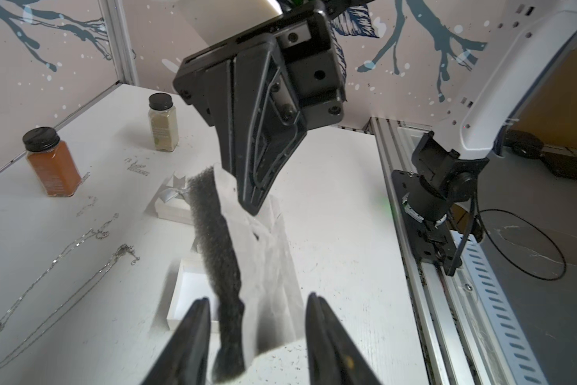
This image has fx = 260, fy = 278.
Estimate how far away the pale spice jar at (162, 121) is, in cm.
49.8
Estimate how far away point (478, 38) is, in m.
0.580
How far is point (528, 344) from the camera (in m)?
0.337
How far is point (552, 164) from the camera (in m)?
0.609
